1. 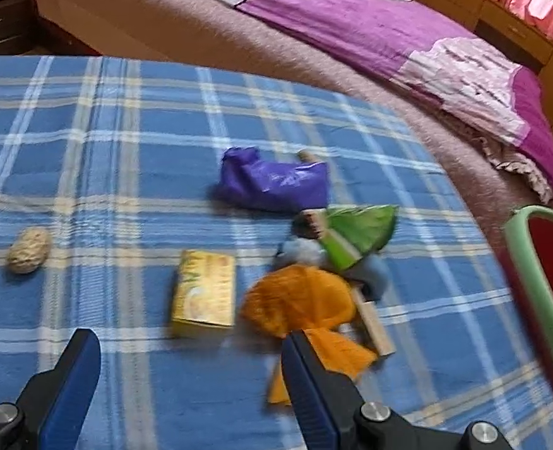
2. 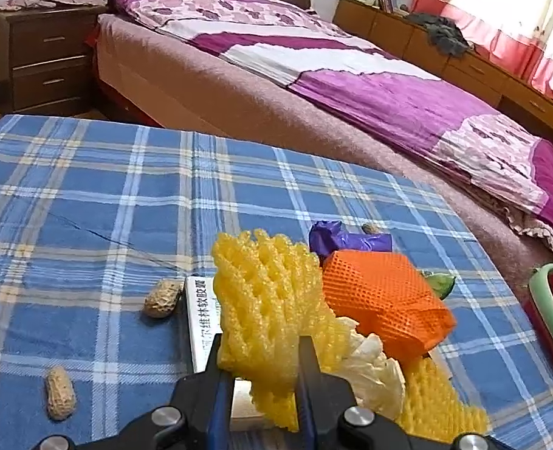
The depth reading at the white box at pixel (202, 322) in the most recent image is 19.0 centimetres.
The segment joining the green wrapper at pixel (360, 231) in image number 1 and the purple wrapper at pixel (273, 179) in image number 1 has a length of 6.4 centimetres.
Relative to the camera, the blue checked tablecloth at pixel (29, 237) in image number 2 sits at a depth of 21.9 centimetres.
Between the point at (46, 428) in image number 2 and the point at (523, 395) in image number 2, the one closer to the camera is the point at (46, 428) in image number 2.
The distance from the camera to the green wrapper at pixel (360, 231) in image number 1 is 21.1 centimetres.
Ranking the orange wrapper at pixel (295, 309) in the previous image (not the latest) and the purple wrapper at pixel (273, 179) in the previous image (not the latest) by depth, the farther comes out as the purple wrapper.
